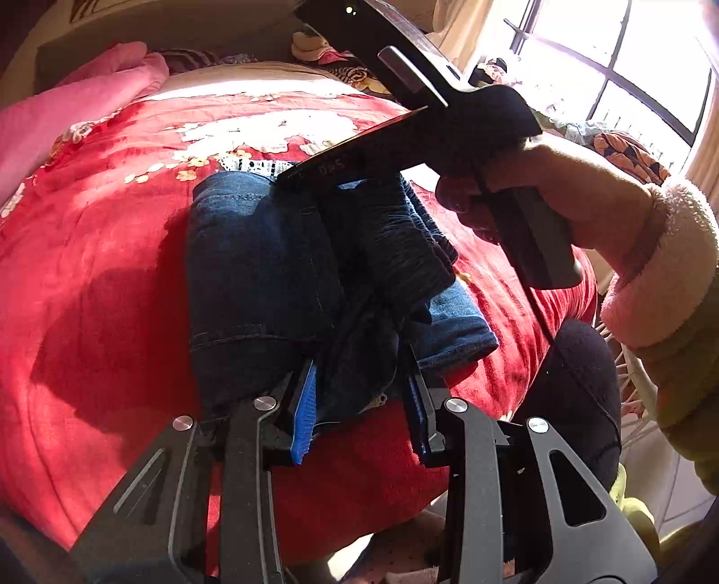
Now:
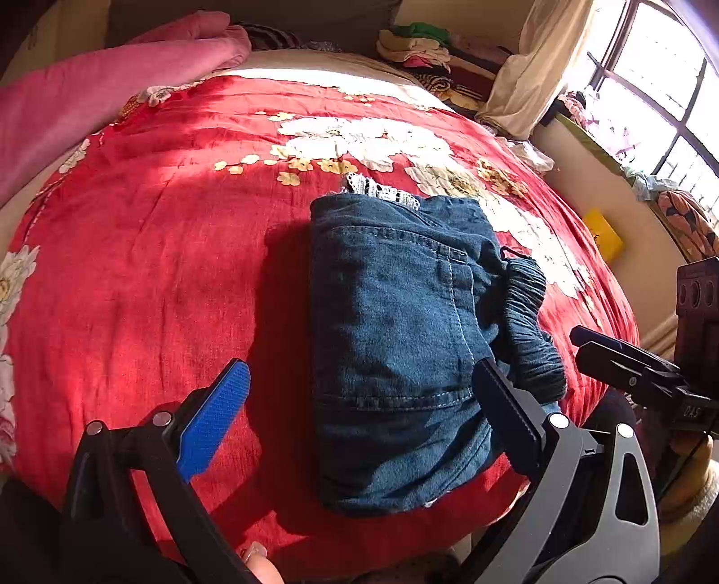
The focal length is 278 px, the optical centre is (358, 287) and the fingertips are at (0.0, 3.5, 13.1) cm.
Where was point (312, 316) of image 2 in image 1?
[187, 276]
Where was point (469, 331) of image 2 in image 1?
[322, 264]
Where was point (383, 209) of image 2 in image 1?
[247, 180]
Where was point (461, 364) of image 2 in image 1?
[311, 292]
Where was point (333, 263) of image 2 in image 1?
[198, 225]
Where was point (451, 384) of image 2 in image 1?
[304, 313]
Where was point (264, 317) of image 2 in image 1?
[158, 289]
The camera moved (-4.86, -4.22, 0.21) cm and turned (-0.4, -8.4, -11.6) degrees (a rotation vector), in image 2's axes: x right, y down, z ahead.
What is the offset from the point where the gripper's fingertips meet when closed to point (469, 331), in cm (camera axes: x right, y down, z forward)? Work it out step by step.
In image 1: (322, 264)
Lens distortion: too large to triangulate
Estimated depth ≈ 14.0 cm
Right of the camera ≈ 6.0 cm
Down from the camera ≈ 2.4 cm
Offset = (right, down, depth) − fingertips = (6.0, 2.4, 14.0) − (0.0, 3.5, 13.1) = (6.0, -1.1, 0.9) cm
If I closed now, would that point be between the fingertips? no
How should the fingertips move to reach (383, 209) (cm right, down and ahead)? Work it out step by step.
In image 1: (247, 180)
Lens distortion: too large to triangulate
Estimated depth ≈ 17.5 cm
Right of the camera = (x − centre x) × depth / focal length = (383 − 358) × 17.5 / 278 = 1.6 cm
Down from the camera = (y − centre y) × depth / focal length = (209 − 287) × 17.5 / 278 = -4.9 cm
Offset = (right, down, depth) − fingertips = (1.6, -4.9, 17.5) − (0.0, 3.5, 13.1) = (1.6, -8.4, 4.4) cm
If I closed now, would that point be between the fingertips? no
